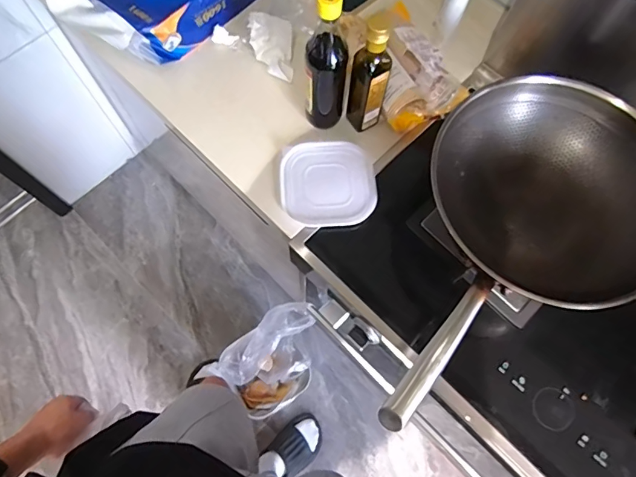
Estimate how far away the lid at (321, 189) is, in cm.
73.2
